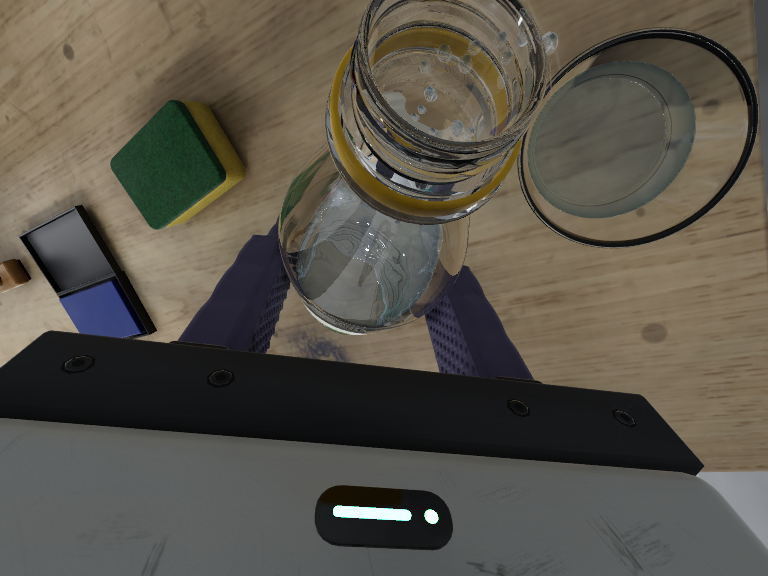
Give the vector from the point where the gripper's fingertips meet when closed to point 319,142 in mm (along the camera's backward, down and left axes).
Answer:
(-73, -80, 35)

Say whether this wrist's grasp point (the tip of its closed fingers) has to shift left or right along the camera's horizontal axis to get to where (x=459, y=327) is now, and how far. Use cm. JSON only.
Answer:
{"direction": "right", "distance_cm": 3.7}

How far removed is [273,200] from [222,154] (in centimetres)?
4.9

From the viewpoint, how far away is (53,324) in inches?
18.63

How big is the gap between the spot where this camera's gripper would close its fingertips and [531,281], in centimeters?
13.4

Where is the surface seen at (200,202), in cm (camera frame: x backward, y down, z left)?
(-30.7, -6.9, 14.9)

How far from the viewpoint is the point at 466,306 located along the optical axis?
133 mm

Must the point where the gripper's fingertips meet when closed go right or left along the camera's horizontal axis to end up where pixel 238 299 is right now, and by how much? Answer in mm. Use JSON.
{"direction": "left", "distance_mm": 30}

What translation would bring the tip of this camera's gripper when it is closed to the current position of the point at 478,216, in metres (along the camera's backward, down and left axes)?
(-0.057, -0.023, -0.078)

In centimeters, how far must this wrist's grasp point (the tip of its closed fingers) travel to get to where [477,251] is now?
10.4

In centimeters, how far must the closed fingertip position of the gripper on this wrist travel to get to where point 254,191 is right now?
15.1

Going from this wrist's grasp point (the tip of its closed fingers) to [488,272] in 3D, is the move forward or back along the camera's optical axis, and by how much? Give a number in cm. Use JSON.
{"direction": "forward", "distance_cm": 6.9}

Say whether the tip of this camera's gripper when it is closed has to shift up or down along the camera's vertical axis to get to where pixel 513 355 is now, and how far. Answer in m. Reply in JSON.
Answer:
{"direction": "down", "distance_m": 0.047}

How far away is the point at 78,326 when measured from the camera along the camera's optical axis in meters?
0.434

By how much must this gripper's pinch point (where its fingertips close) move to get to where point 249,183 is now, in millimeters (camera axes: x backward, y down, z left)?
(-104, -59, 98)

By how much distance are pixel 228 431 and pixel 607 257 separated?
0.840 ft

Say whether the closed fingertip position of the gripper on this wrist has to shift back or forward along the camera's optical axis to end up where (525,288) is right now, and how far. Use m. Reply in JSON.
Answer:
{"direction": "forward", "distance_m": 0.065}

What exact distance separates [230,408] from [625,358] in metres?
0.284

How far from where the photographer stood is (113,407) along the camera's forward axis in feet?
0.198

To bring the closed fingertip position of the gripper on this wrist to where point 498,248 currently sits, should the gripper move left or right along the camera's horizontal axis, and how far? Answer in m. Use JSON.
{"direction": "right", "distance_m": 0.093}
